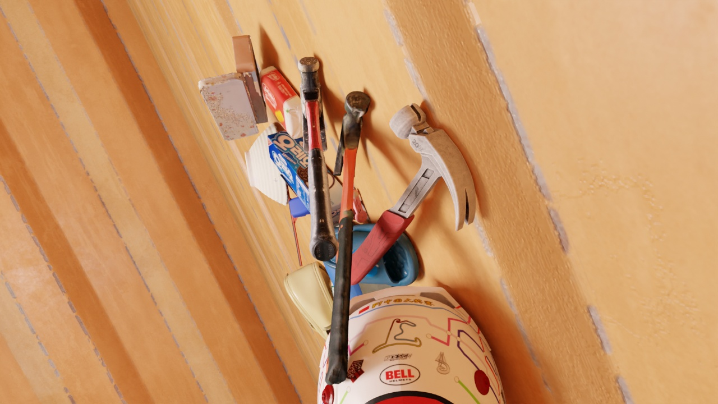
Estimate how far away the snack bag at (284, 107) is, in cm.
89.5
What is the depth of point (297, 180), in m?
0.890
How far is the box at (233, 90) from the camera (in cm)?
94.5
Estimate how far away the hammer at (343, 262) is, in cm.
60.8
